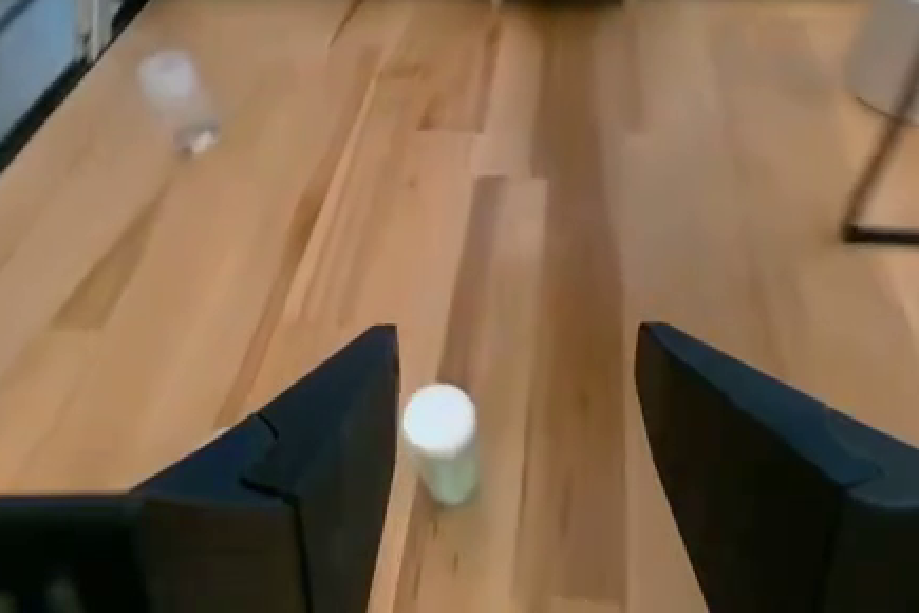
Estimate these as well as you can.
Query: The white-capped bottle at <170, 83> less wide than 70 mm?
Result: yes
Query: Pick the farther one: the white cap at <438, 413> or the white-capped bottle at <170, 83>.
Result: white-capped bottle
Query: Need to know how long the white-capped bottle at <170, 83> is before moving on. Answer in mm. No need to be exact. Just the number.
Result: 66
